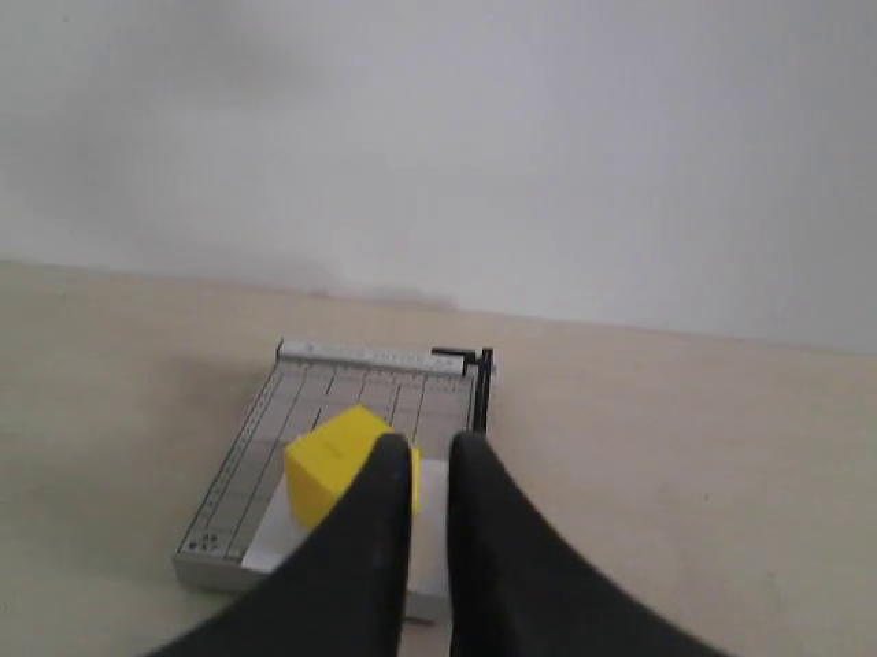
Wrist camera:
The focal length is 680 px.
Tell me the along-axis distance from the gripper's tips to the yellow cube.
about 254 mm
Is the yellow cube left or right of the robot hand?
left
